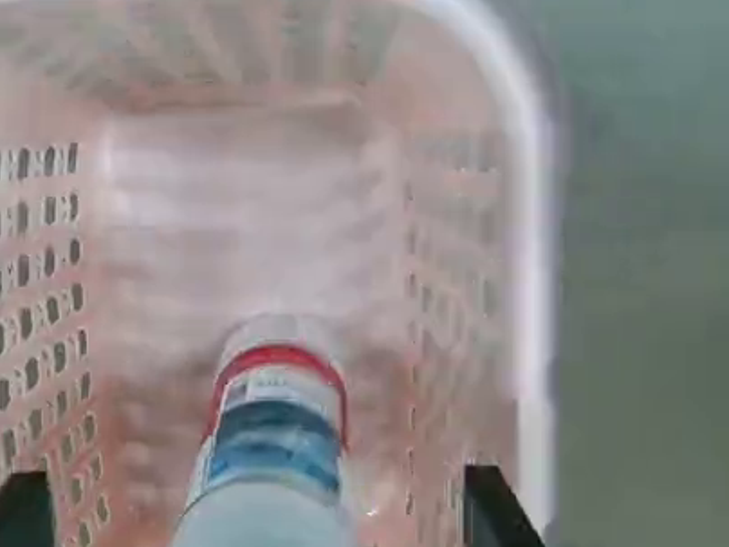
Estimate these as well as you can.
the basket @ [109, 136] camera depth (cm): 32.9
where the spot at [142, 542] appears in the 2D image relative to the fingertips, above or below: below
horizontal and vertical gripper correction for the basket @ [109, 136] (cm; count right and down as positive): (-8.3, -7.7)
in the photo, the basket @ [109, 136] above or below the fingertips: above
